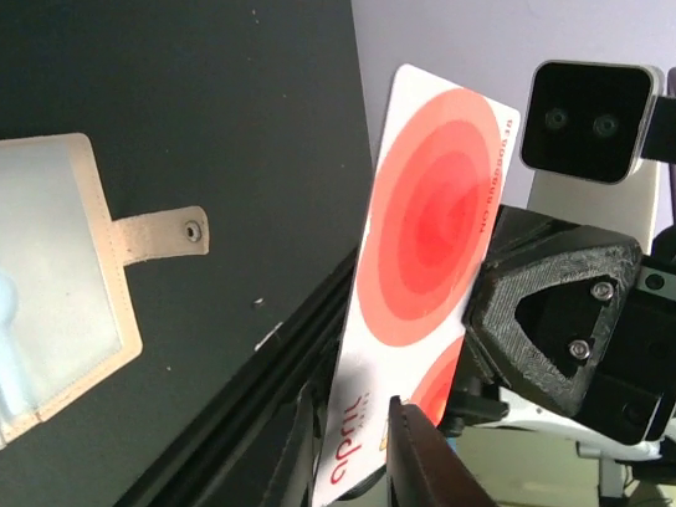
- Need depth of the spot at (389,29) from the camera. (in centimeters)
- The depth is 63.6 cm.
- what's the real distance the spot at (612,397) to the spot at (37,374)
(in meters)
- 0.209 m
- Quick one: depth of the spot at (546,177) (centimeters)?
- Depth: 20.1 cm.
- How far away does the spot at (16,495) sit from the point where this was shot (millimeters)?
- Somewhere near 179 mm.
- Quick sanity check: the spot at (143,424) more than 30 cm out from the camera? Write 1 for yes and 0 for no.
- 0
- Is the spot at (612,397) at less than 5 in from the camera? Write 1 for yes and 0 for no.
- 0
